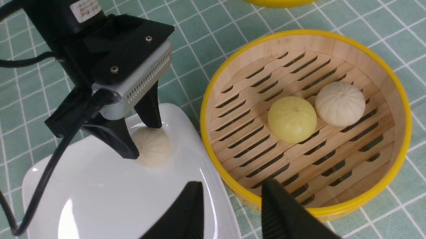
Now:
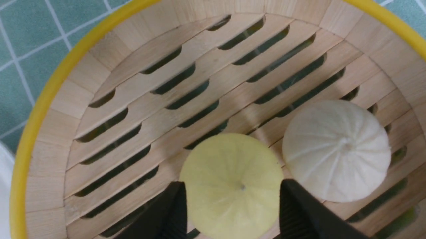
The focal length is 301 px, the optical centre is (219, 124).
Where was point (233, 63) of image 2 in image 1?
[290, 72]
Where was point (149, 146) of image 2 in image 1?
[249, 109]
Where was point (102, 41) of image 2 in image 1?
[233, 61]
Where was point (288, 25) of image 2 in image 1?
[317, 55]
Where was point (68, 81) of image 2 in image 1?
[219, 76]
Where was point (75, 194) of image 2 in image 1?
[215, 130]
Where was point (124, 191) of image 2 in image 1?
[237, 129]
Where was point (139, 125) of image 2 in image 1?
[245, 100]
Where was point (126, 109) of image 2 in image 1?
[238, 93]
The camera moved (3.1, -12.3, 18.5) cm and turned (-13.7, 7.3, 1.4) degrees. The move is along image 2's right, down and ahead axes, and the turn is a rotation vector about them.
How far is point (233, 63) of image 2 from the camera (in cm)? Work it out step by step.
Match in image 1: (290, 72)
Lens distortion: small
Without the rotation = (290, 72) rotated by (13.7, -7.3, -1.4) degrees = (252, -6)
Disparity in y = -6 - 63 = -69 px
Pixels from centre = -6 - 124 = -130 px
Depth = (focal length * move down - pixels from centre * move ahead) / disparity = (301 * (-12.3) - (-130) * 18.5) / (-69) = (-3702.3 - (-2405)) / (-69) = -1297.3 / (-69) = 18.8 cm
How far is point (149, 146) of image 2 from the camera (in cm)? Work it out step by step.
Match in image 1: (249, 109)
Lens distortion: small
Without the rotation = (249, 109) rotated by (13.7, -7.3, -1.4) degrees = (210, 34)
Disparity in y = 34 - 146 = -112 px
Pixels from centre = 34 - 124 = -90 px
Depth = (focal length * move down - pixels from centre * move ahead) / disparity = (301 * (-12.3) - (-90) * 18.5) / (-112) = (-3702.3 - (-1665)) / (-112) = -2037.3 / (-112) = 18.2 cm
